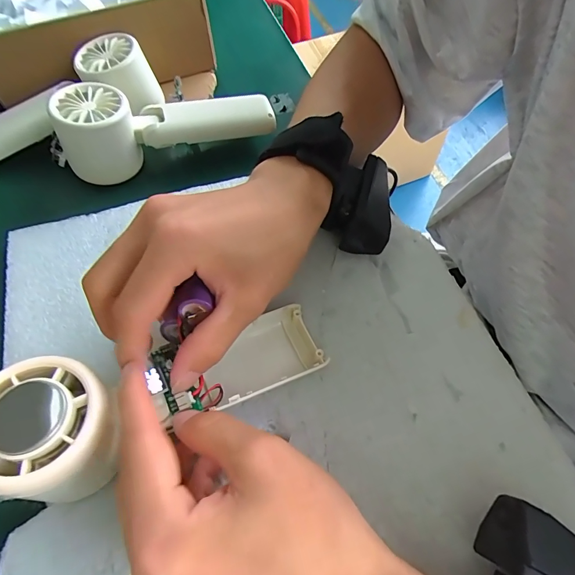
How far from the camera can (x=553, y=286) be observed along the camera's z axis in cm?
22.9

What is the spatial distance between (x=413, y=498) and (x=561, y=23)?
261 millimetres

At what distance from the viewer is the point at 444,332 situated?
9.08 inches

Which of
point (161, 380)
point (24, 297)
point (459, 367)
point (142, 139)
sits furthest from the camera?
point (142, 139)

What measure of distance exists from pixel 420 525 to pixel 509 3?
28.3 cm

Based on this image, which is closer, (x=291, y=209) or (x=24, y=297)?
(x=291, y=209)

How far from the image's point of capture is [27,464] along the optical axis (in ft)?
0.492

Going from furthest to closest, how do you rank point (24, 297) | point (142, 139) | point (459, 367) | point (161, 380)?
point (142, 139) > point (24, 297) > point (459, 367) > point (161, 380)

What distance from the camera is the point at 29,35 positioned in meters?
0.302

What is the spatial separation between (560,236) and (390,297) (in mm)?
102

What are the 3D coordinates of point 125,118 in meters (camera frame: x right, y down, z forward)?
(-0.117, -0.123, 0.275)

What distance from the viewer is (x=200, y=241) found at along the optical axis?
16.3 centimetres

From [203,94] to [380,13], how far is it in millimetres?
184

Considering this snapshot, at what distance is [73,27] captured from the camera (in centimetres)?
30.9

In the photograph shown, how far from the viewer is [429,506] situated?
186 millimetres

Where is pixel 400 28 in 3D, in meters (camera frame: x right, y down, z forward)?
(0.078, -0.178, 0.260)

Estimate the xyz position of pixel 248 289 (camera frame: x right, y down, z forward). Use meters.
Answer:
(-0.019, 0.001, 0.184)

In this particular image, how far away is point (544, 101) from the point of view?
199mm

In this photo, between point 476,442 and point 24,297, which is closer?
point 476,442

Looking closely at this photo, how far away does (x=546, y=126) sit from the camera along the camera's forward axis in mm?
201
